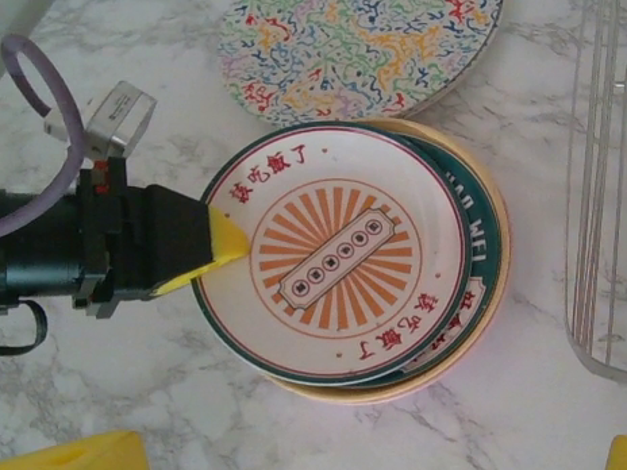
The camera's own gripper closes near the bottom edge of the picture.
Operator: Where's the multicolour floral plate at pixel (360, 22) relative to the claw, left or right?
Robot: left
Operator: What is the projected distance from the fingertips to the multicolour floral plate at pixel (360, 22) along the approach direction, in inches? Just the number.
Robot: 16.8
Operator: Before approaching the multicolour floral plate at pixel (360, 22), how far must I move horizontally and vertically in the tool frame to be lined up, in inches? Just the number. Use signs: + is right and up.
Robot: -0.6, 2.5
